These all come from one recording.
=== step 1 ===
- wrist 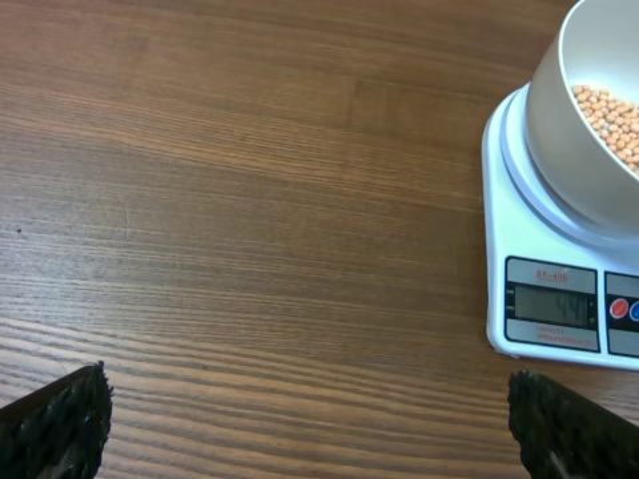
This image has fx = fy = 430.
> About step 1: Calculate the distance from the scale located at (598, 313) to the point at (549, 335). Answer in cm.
Measured point to point, the scale located at (598, 313) and the point at (549, 335) are 4.1 cm apart.
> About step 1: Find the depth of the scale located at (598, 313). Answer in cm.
Looking through the camera, the scale located at (598, 313) is about 28.2 cm away.
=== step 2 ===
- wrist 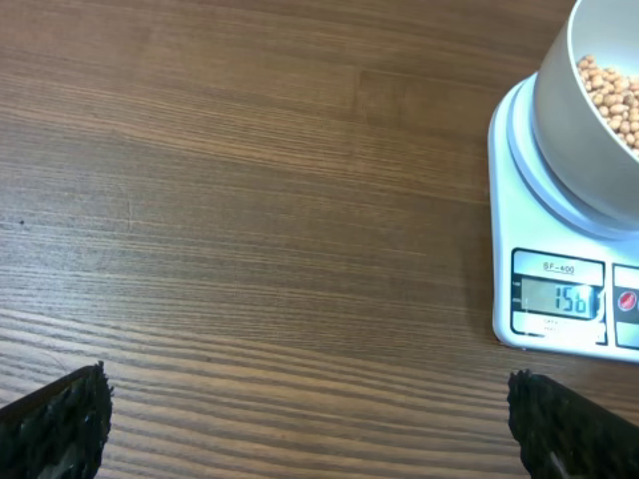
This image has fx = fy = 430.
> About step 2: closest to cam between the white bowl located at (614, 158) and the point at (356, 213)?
Between the white bowl located at (614, 158) and the point at (356, 213), the one more in the foreground is the white bowl located at (614, 158).
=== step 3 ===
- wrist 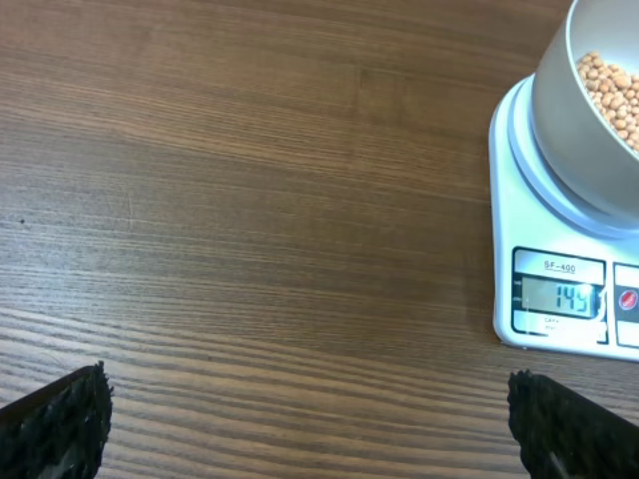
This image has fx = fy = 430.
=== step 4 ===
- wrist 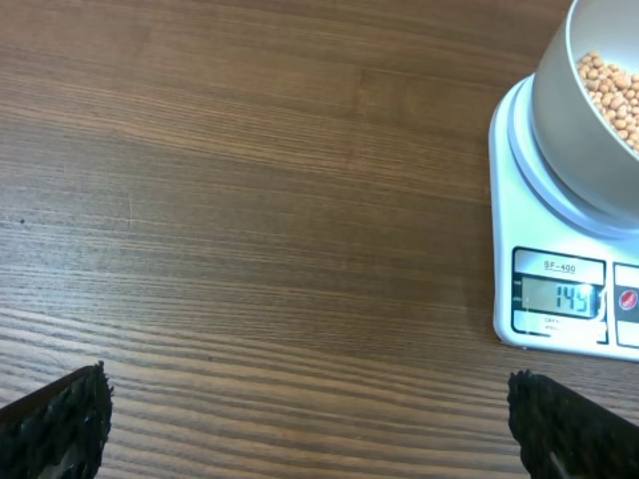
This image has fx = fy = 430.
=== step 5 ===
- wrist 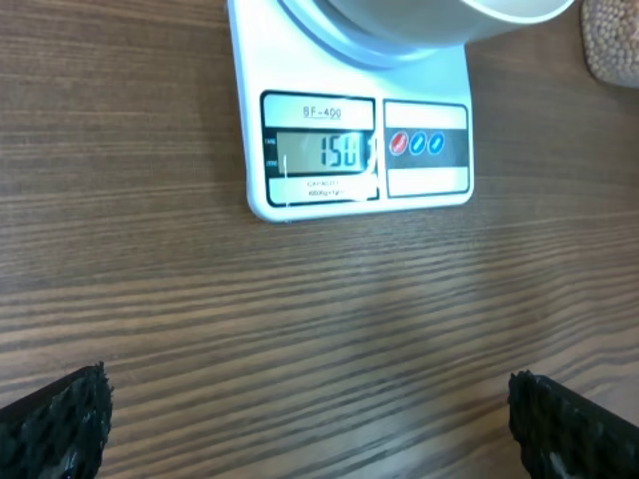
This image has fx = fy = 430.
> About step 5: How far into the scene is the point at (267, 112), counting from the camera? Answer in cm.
Along the camera's viewing axis, the point at (267, 112) is 20.4 cm out.
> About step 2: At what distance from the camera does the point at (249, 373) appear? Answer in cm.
The point at (249, 373) sits 24.9 cm from the camera.
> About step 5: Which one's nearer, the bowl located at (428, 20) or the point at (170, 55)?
For the bowl located at (428, 20) versus the point at (170, 55), closer to the camera is the bowl located at (428, 20).
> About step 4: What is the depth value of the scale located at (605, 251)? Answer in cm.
The depth of the scale located at (605, 251) is 28.7 cm.
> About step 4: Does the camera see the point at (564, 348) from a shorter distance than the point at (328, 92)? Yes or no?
Yes.
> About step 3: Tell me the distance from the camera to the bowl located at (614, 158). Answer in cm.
The bowl located at (614, 158) lies at roughly 22.1 cm from the camera.
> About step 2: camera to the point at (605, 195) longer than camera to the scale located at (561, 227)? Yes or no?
No.
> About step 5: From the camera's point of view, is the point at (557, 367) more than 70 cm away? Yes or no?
No.
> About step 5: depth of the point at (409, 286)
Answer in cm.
Relative to the camera, the point at (409, 286) sits at a depth of 26.6 cm.
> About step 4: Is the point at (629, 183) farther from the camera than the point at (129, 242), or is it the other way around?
Depth comparison of the point at (629, 183) and the point at (129, 242): the farther is the point at (129, 242).
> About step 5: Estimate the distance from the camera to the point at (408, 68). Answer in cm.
The point at (408, 68) lies at roughly 24.6 cm from the camera.
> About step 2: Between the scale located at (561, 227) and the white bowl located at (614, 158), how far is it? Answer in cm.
The segment joining the white bowl located at (614, 158) and the scale located at (561, 227) has a length of 7.6 cm.
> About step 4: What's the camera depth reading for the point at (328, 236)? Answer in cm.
The depth at the point at (328, 236) is 28.6 cm.
